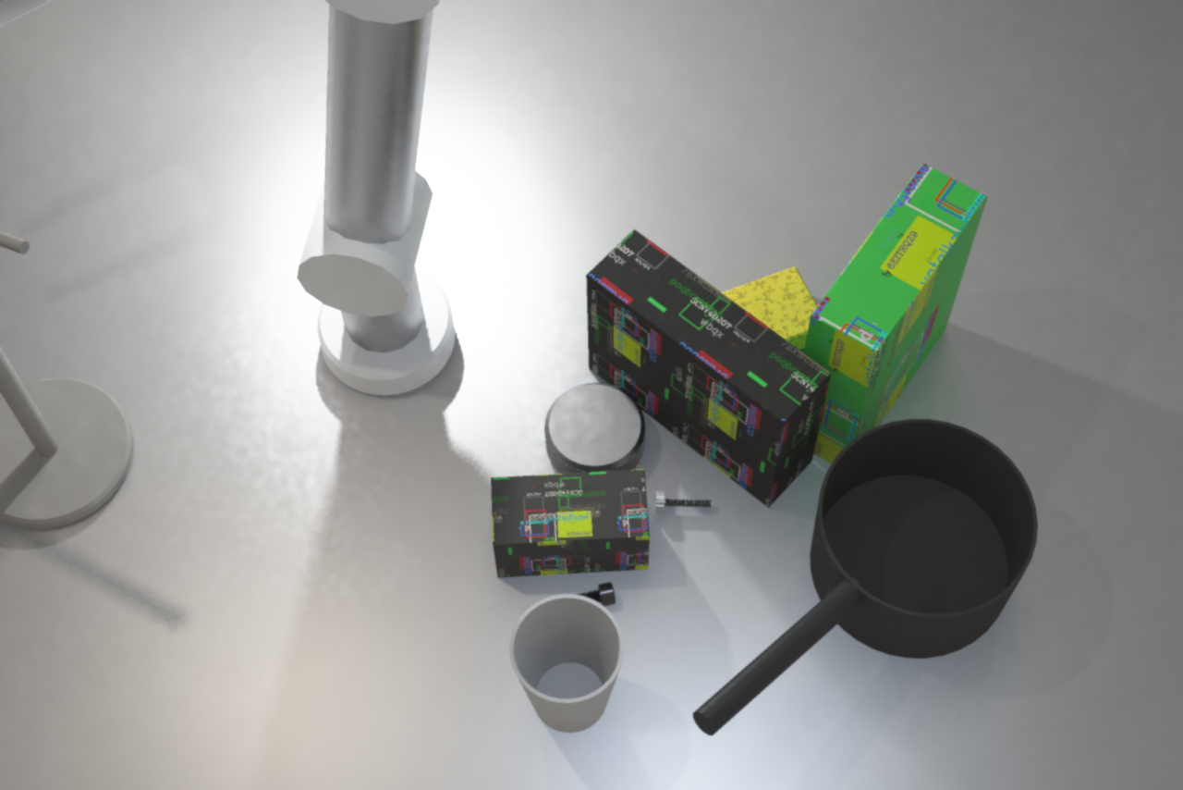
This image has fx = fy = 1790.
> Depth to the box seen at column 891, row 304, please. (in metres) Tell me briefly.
Approximately 1.36 meters.
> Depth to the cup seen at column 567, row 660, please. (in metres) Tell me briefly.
Approximately 1.43 meters.
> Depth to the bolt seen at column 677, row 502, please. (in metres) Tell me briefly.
Approximately 1.49 meters.
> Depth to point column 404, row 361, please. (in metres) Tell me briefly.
Approximately 1.53 meters.
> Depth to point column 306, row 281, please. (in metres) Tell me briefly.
Approximately 1.43 meters.
